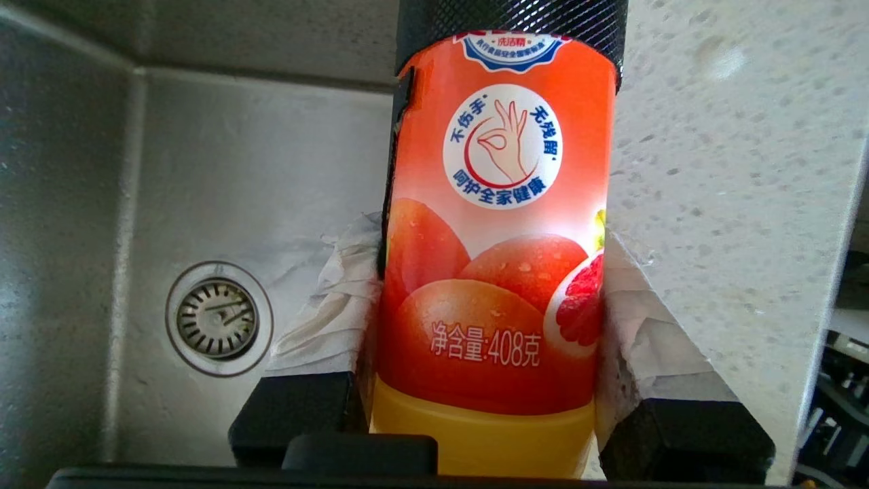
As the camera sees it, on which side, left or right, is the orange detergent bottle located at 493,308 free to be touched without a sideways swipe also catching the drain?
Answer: right
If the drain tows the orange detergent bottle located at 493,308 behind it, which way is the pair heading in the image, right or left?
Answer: left
